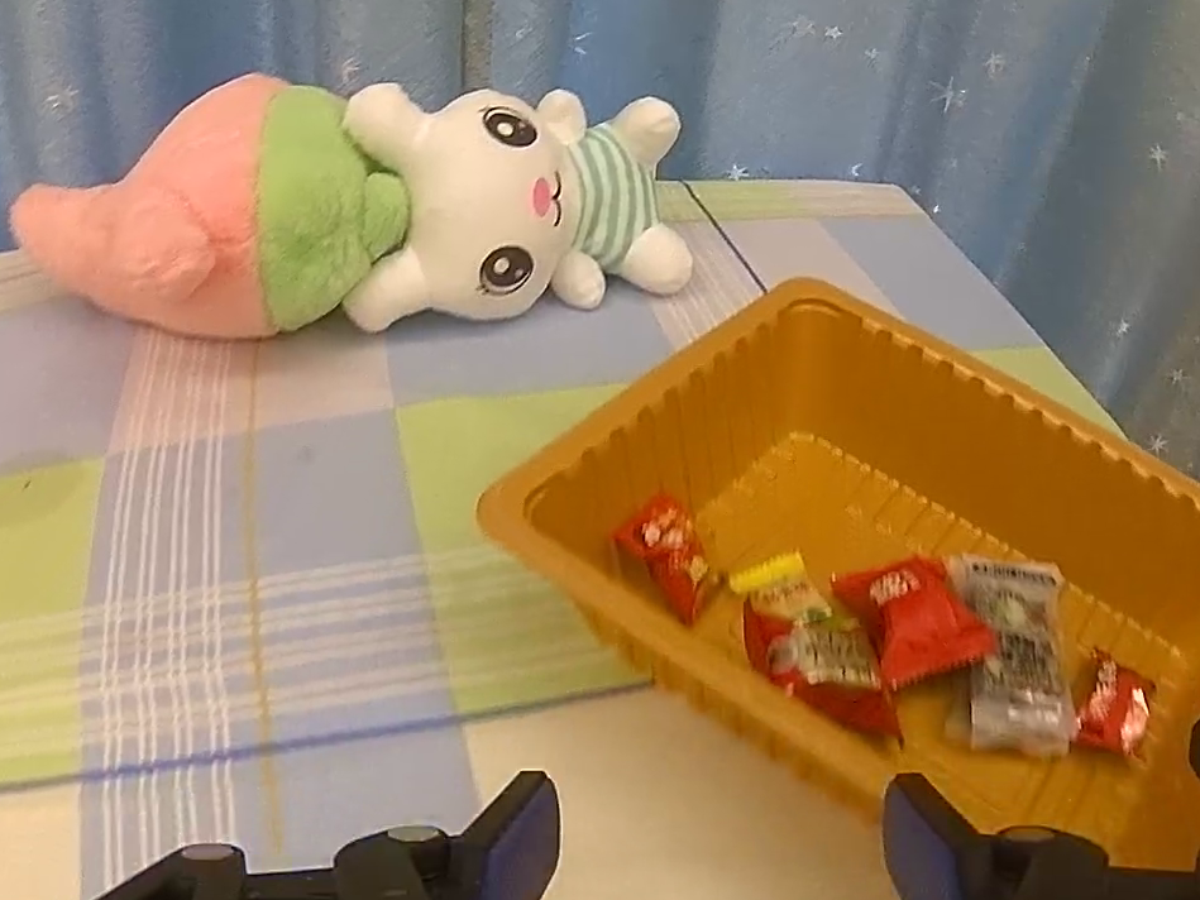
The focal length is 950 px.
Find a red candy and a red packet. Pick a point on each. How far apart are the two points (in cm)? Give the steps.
Red candy: at (926, 632), depth ≈ 34.1 cm
Red packet: at (659, 535), depth ≈ 35.9 cm
Gap in the image plane ≈ 10.5 cm
Depth gap = 35.9 − 34.1 = 1.8 cm
Distance = √(gap in the image plane² + depth gap²) = √(10.5² + 1.8²) = 10.7 cm
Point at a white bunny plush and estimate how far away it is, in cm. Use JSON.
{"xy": [526, 199], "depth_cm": 44.3}
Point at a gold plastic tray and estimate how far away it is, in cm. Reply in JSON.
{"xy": [821, 426], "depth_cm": 44.4}
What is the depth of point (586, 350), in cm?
48.3
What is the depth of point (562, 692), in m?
0.339
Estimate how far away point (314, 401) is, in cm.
42.7
